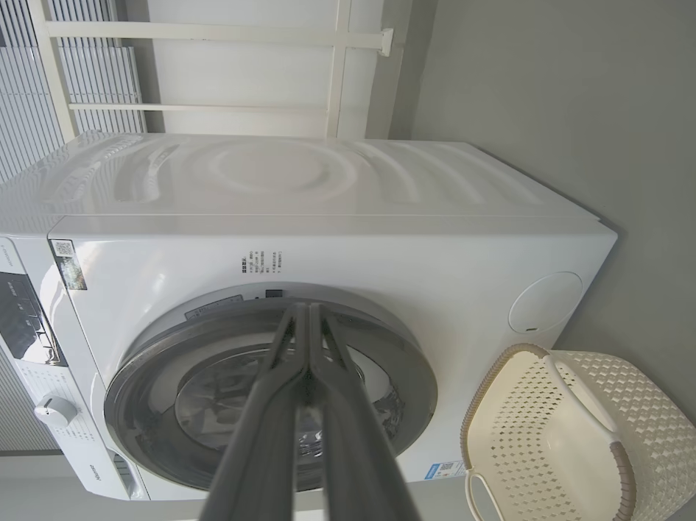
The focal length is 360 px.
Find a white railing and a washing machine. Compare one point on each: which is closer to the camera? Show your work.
White railing: pixel (343, 40), depth ≈ 111.4 cm
Washing machine: pixel (140, 254), depth ≈ 41.4 cm
Comparison: 41.4 < 111.4
Closer to the camera: washing machine
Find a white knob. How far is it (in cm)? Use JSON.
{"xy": [54, 411], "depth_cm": 55.0}
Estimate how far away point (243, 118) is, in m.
1.246
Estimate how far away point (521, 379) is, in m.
0.523
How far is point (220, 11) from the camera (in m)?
1.072
